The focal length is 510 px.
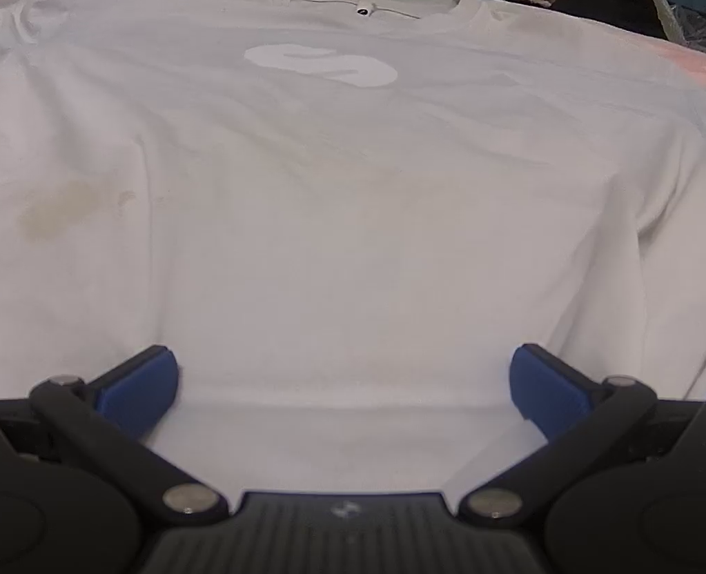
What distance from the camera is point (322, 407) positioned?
0.137 meters

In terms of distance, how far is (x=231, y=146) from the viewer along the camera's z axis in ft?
0.682

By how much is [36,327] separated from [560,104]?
0.276 metres

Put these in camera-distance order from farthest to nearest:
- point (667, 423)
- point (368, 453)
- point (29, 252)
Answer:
point (29, 252)
point (368, 453)
point (667, 423)

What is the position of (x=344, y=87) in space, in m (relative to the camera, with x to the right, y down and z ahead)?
(-0.004, -0.109, 0.267)

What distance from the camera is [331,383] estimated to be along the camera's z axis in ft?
0.466

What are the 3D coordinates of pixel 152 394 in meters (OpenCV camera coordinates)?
(-0.048, 0.027, 0.116)

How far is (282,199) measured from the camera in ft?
0.614

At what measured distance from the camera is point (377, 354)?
0.489 feet

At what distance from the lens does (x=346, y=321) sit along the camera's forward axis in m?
0.156

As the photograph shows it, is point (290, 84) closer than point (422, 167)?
No

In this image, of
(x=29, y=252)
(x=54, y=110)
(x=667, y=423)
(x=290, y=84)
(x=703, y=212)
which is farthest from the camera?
(x=290, y=84)

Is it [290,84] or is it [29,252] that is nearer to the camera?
[29,252]

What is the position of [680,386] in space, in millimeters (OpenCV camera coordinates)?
(103, 34, 136)

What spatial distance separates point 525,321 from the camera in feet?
0.527

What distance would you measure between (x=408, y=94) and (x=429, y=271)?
138 mm

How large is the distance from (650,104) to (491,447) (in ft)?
0.862

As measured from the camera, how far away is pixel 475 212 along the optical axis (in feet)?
0.625

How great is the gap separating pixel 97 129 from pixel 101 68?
0.300 feet

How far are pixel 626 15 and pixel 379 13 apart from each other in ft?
2.775

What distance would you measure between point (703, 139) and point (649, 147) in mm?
61

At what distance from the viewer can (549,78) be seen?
29.4 cm

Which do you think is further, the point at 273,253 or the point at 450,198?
the point at 450,198
